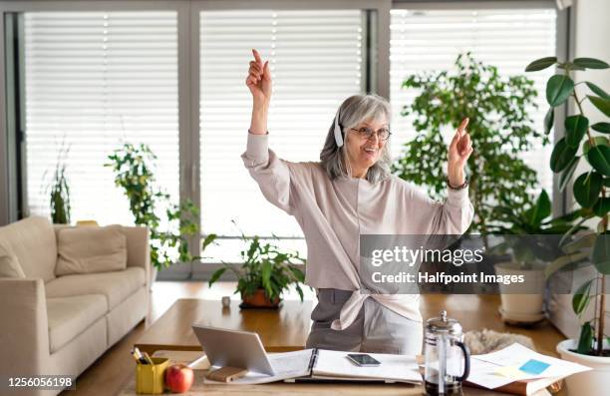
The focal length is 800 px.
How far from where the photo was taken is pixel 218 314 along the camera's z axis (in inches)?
175

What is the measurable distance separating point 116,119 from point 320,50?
1870 millimetres

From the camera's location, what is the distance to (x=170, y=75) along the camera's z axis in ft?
22.7

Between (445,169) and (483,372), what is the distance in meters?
4.31

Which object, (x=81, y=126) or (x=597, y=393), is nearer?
(x=597, y=393)

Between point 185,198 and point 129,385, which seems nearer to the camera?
point 129,385

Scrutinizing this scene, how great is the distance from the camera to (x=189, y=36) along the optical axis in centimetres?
684

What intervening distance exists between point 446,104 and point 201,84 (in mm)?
2146

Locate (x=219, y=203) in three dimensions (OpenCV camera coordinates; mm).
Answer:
(-737, 52, 6957)

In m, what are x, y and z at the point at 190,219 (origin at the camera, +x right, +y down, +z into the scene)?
(-0.99, 0.19, 6.96)

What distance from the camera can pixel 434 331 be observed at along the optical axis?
80.6 inches

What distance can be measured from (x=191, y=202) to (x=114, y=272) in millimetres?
1583

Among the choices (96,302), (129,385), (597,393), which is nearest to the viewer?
(129,385)

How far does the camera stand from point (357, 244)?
103 inches

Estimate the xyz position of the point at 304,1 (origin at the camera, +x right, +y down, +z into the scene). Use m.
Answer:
(0.00, -1.65, 6.76)

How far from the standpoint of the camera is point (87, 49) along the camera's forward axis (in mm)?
6938

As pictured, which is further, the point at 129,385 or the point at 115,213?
the point at 115,213

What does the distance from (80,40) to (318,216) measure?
4.97 m

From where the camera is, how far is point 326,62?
22.5 ft

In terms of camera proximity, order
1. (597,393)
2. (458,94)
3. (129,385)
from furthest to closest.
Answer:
1. (458,94)
2. (597,393)
3. (129,385)

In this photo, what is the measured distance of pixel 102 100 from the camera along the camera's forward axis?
698 centimetres

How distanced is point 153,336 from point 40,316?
0.56 metres

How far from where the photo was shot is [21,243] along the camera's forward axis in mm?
4727
